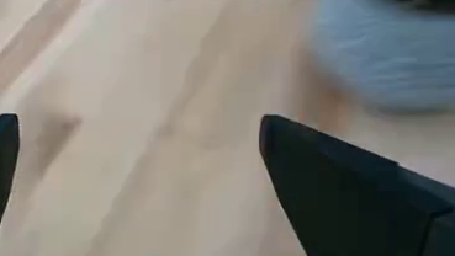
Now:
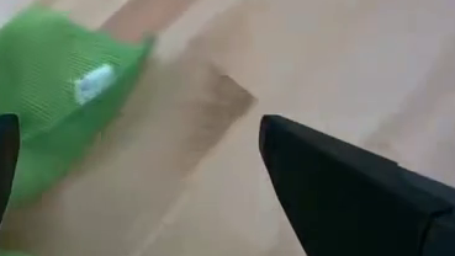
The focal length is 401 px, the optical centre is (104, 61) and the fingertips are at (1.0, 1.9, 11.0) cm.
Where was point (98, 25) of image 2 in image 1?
out of view
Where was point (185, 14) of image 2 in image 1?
[18, 78]
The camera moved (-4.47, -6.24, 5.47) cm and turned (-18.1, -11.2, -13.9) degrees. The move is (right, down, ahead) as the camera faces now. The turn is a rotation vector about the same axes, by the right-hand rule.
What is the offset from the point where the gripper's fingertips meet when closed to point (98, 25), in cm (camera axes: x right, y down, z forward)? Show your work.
In image 1: out of view, so can't triangulate
Depth by eye ≈ 24.8 cm
Right of the camera = (x - centre x) · depth / focal length = (98 - 104) · 24.8 / 401 = -0.4 cm
Down from the camera = (y - centre y) · depth / focal length = (25 - 61) · 24.8 / 401 = -2.2 cm
Offset = (right, down, depth) - fingertips = (-0.4, -2.2, 24.8) - (1.0, 1.9, 11.0) = (-1.4, -4.1, 13.8) cm
Would closing now pinch that exact spot? no
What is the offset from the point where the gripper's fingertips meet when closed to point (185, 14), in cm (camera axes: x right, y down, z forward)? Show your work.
In image 1: (18, 78)
Lens distortion: small
Corrected for the turn = (18, 78) rotated by (18.1, 11.2, 13.9) degrees = (110, -62)
Disparity in y = -62 - 14 = -76 px
Pixels from centre = -62 - 61 = -123 px
Depth = (focal length · move down - pixels from centre · move ahead) / disparity = (401 · (-6.24) - (-123) · 5.47) / (-76) = (-2502.24 - (-672.81)) / (-76) = -1829.43 / (-76) = 24.1 cm
Right of the camera = (x - centre x) · depth / focal length = (185 - 104) · 24.1 / 401 = 4.9 cm
Down from the camera = (y - centre y) · depth / focal length = (14 - 61) · 24.1 / 401 = -2.8 cm
Offset = (right, down, depth) - fingertips = (4.9, -2.8, 24.1) - (1.0, 1.9, 11.0) = (3.9, -4.7, 13.1) cm
Would closing now pinch that exact spot? no
